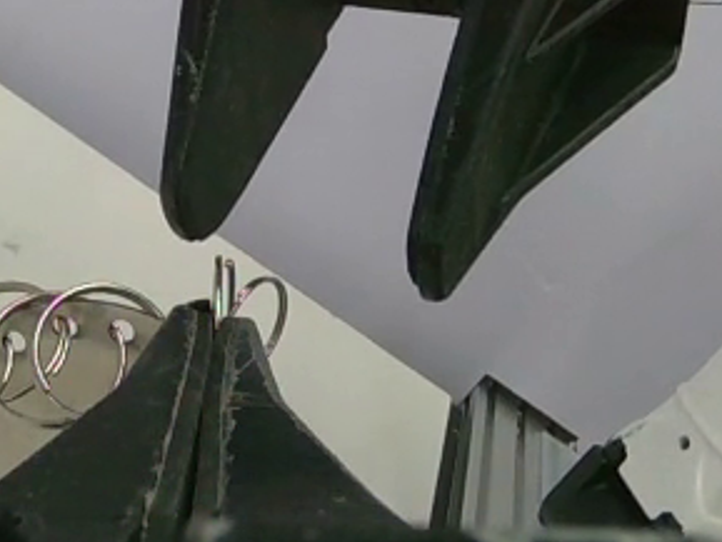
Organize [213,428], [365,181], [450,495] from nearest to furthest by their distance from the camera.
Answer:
1. [213,428]
2. [450,495]
3. [365,181]

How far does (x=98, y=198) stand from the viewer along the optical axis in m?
0.714

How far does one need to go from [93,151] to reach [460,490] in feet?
1.247

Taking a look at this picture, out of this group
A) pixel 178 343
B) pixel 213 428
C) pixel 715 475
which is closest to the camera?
pixel 213 428

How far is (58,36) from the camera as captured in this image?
79.5cm

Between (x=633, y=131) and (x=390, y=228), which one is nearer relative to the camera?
(x=633, y=131)

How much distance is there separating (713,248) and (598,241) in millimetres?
83

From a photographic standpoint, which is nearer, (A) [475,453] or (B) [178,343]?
(B) [178,343]

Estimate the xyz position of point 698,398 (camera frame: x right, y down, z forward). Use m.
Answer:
(0.157, 0.059, 0.485)

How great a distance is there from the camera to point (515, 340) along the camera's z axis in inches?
32.68

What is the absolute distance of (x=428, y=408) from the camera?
2.505ft

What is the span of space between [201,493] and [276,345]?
0.617m

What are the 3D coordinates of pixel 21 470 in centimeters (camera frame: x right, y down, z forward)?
(-3.0, 1.8, 8.5)

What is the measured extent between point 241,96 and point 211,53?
0.044ft

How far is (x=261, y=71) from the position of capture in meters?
0.173

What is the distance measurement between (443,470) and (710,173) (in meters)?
0.296

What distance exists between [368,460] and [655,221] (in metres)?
0.297

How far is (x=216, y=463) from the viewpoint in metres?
0.088

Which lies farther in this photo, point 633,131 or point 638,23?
point 633,131

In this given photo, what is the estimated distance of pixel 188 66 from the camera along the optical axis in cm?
15.5

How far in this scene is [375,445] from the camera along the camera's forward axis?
2.227ft

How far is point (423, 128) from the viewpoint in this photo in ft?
2.552

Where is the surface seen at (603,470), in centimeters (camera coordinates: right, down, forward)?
(12.0, 9.9, 51.4)
